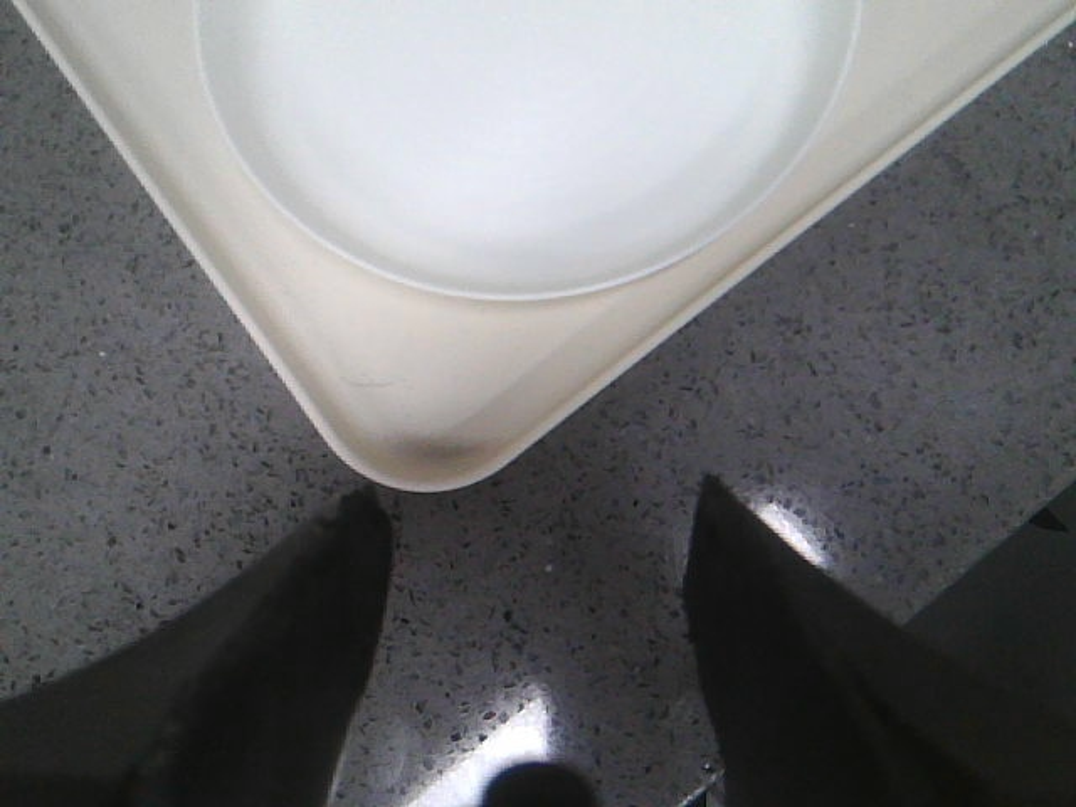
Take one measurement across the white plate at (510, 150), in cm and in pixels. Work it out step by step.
Physical size: about 15.9 cm
Edges: (234, 149), (802, 149)
Apparent size = 802 - 234 = 568 px
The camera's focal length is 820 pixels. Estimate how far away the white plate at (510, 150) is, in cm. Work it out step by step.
Distance = focal length * physical size / apparent size = 820 * 15.9 / 568 = 23.0 cm
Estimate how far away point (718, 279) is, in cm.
22.9
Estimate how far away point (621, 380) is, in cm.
22.7
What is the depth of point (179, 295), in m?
0.244
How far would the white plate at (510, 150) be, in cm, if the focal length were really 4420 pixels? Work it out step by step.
Distance = focal length * physical size / apparent size = 4420 * 15.9 / 568 = 123.7 cm
